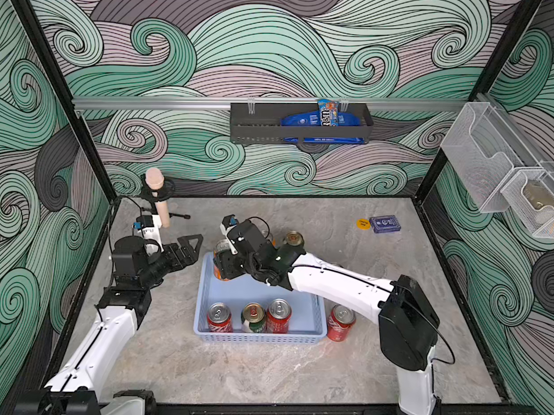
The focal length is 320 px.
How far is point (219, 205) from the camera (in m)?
1.216
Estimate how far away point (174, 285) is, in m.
0.996
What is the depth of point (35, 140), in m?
0.845
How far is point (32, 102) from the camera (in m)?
0.832
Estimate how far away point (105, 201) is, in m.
1.246
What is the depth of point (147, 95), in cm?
97.2
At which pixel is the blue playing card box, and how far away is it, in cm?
(388, 223), 113.3 cm
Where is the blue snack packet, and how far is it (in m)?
(328, 113), 0.919 m
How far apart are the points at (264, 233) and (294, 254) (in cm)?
49.6
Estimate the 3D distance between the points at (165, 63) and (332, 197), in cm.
73.8
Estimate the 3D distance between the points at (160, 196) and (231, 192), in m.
0.384
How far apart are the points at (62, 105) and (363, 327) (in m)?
1.085
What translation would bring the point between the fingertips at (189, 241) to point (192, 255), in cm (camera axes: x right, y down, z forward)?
2.6, 2.7, -9.3
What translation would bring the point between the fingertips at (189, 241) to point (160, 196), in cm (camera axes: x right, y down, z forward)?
-10.1, -12.3, 9.8
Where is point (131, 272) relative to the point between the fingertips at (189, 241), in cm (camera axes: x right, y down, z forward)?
-7.2, 4.9, -20.3
